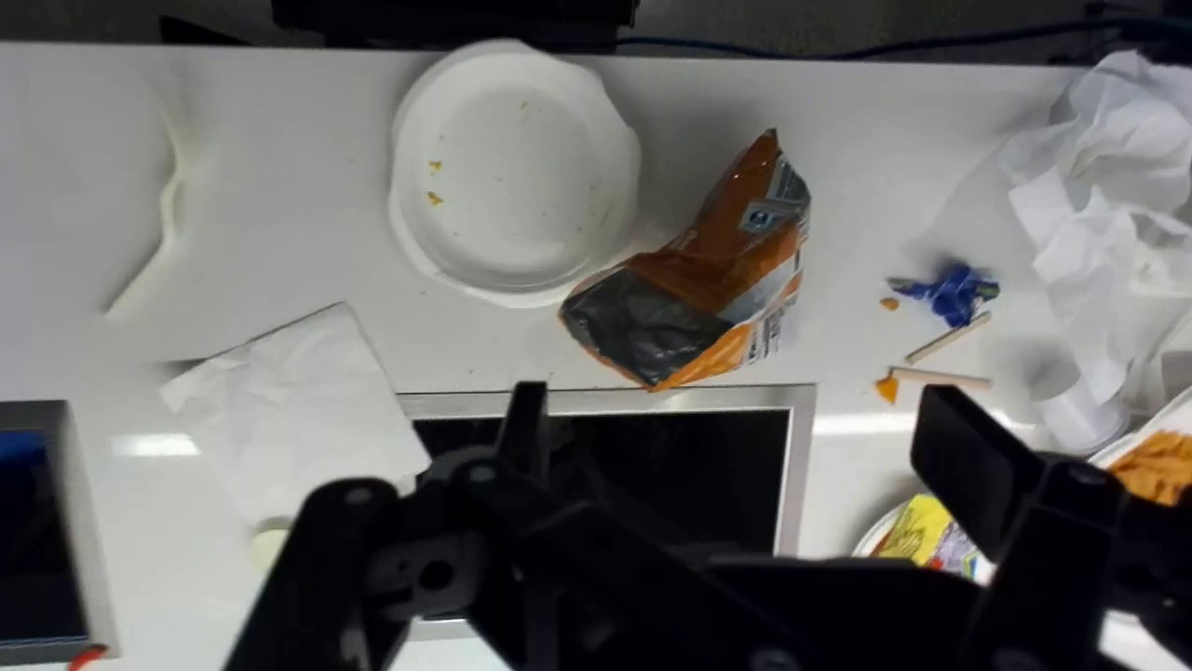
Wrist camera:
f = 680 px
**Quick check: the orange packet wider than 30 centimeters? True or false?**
False.

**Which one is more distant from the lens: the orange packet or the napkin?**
The napkin.

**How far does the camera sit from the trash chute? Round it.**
48 centimeters.

